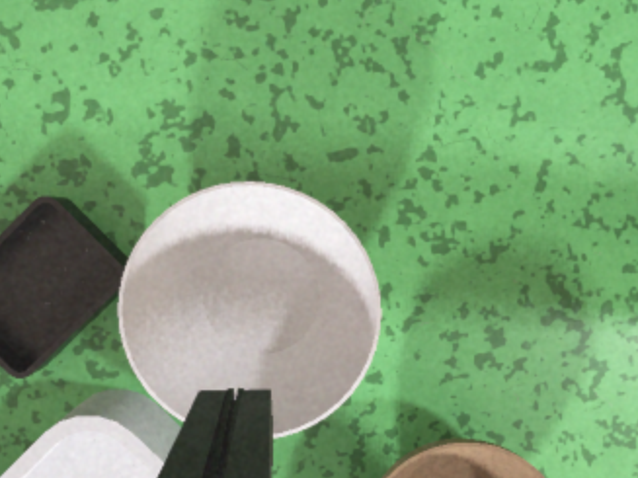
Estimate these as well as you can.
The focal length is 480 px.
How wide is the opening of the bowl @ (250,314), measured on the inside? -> 102 millimeters
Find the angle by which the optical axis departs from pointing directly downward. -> 3°
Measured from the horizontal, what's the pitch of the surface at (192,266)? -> 43°
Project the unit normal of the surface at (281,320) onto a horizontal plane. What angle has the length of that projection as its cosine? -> 90°
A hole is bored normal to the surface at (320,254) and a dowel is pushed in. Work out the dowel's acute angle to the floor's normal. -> 44°
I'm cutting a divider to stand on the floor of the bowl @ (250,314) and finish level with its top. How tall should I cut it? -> 38 millimeters
